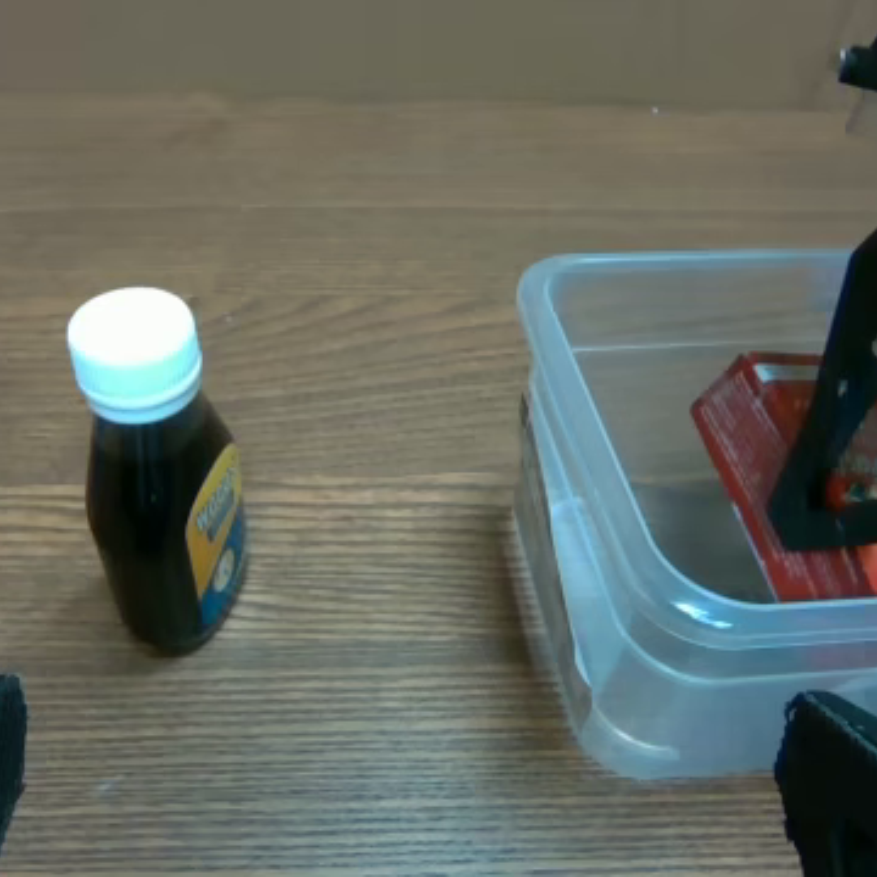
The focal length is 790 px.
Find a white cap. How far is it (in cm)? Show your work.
Location: (130, 327)
Endpoints: (123, 291), (149, 422)
Size in pixels = sqrt((149 - 123)^2 + (422 - 291)^2) = 134 px
Real size ≈ 3.4 cm
Depth = focal length * real size / size in pixels = 790 * 3.4 / 134 = 20.0 cm
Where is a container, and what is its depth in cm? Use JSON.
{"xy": [676, 649], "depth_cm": 16.5}
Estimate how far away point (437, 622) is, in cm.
26.2
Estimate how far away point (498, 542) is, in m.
0.288
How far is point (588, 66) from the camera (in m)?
0.568
